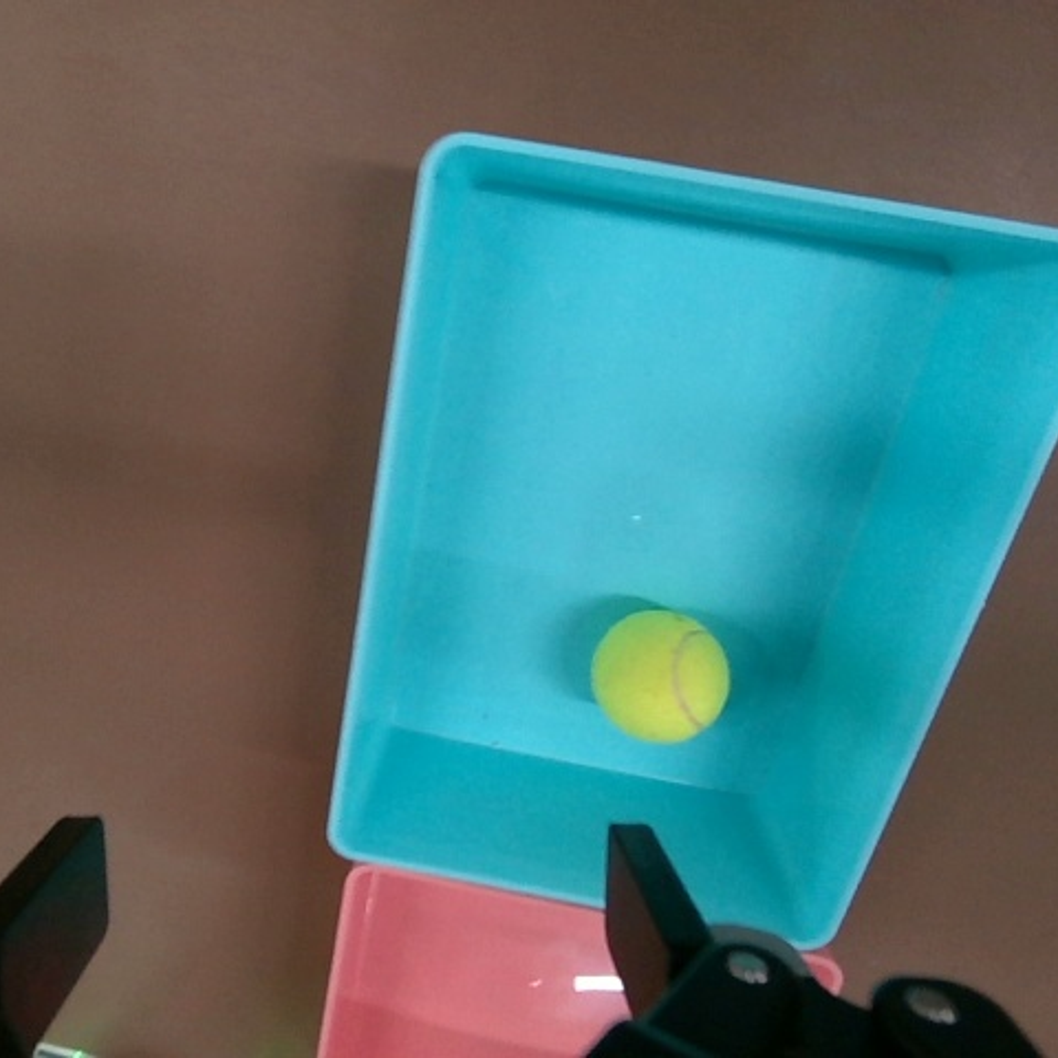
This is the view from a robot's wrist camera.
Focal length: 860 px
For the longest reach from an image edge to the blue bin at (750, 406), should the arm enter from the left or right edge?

left

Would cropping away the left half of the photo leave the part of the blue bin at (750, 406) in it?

yes

